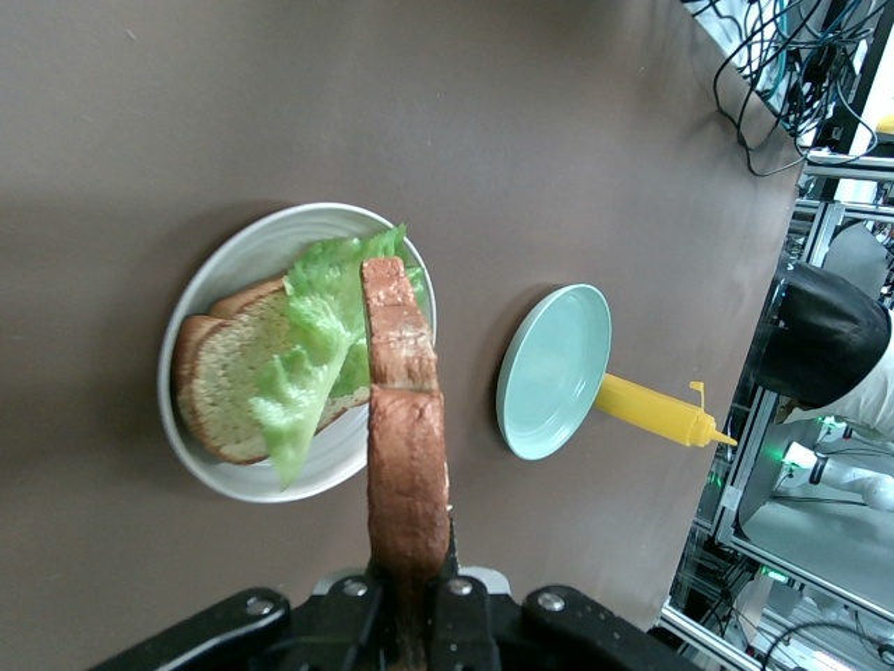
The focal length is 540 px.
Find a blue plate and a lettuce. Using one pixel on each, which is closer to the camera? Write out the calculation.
Blue plate: at (556, 355), depth ≈ 59.7 cm
Lettuce: at (324, 364), depth ≈ 31.5 cm
Compare the depths: 31.5 < 59.7
Closer: lettuce
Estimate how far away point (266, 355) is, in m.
0.312
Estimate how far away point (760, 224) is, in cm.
104.1
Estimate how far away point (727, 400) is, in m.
1.260
